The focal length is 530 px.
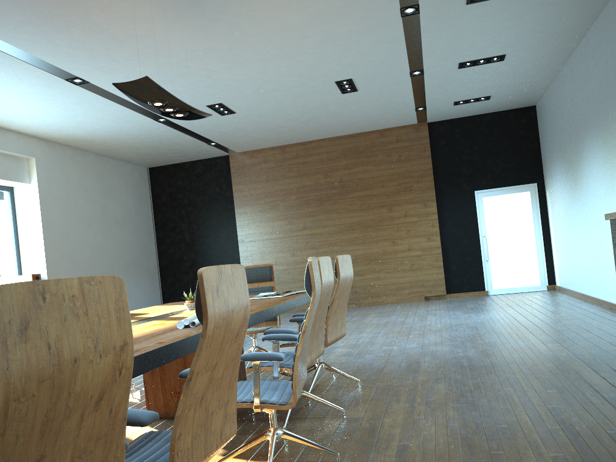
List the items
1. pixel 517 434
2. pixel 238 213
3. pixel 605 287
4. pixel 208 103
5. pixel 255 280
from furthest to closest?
pixel 238 213, pixel 208 103, pixel 605 287, pixel 255 280, pixel 517 434

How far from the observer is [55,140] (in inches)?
373

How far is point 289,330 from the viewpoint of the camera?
3.44m

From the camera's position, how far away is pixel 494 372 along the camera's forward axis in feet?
14.8

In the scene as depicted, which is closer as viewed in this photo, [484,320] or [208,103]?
[484,320]

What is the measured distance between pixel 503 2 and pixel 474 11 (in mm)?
321

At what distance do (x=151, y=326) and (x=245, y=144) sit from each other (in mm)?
8495

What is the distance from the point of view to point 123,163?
11731 millimetres

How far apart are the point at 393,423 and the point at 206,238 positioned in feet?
31.2

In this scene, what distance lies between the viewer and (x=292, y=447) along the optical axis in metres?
3.20

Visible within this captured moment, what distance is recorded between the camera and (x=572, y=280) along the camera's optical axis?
9.29 m

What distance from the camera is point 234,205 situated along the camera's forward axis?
12.2 m

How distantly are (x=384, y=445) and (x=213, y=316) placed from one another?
1701mm

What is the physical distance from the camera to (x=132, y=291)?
37.8 feet

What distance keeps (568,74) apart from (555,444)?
23.2 ft

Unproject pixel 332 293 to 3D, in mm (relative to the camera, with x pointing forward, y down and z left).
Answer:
(11599, 819, -543)

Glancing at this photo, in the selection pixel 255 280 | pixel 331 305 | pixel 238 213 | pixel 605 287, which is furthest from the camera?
pixel 238 213

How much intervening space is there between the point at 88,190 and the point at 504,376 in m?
8.78

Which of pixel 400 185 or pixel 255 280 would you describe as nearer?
pixel 255 280

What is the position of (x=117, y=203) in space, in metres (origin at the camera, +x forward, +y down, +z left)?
(11.34, -1.12, 4.05)

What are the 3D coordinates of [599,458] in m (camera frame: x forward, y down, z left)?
(2.59, 0.98, -1.42)

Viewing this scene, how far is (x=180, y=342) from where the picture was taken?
8.23 ft
